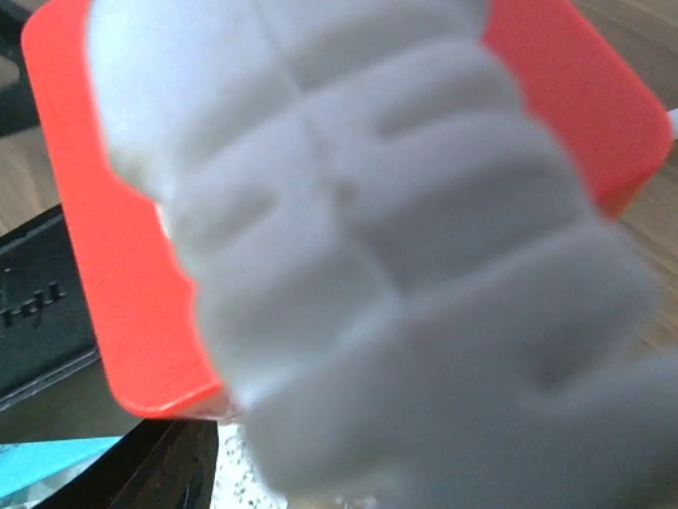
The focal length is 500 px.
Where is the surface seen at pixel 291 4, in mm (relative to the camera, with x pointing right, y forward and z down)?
(-5, 47, -24)

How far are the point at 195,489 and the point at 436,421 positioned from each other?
0.192 ft

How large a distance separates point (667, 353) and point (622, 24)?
9.1 cm

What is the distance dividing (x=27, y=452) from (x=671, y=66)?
19.6 centimetres

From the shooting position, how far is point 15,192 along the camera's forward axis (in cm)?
17.8

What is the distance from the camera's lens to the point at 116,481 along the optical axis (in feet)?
0.199

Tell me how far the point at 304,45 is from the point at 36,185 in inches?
6.67

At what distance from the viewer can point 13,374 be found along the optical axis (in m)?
0.065

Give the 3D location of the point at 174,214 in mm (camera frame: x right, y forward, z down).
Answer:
(-16, 49, -4)

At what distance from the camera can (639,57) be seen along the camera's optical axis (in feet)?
0.454

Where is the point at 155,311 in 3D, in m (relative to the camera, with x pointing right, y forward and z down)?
(-0.019, 0.051, 0.006)

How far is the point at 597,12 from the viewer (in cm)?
14.4

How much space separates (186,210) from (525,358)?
0.034m

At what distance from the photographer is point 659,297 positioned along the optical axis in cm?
12.3

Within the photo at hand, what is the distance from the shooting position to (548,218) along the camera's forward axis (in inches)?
1.88

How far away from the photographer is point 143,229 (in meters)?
0.053

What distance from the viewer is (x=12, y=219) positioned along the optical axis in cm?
17.4

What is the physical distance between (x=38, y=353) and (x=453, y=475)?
5.5 cm
